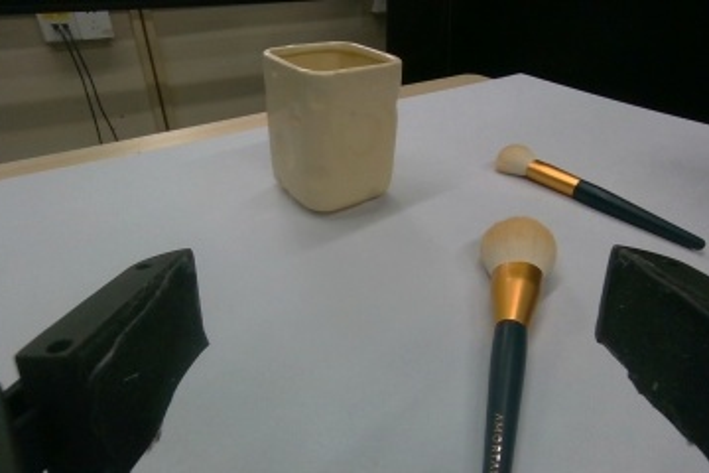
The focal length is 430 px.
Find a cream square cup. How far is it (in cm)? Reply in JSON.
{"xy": [333, 123], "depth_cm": 28.6}
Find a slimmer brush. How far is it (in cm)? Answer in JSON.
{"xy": [589, 194], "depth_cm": 35.2}
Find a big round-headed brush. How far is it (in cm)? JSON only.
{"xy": [515, 296], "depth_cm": 23.3}
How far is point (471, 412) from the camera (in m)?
0.198
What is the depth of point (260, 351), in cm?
22.4
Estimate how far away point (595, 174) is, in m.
0.408
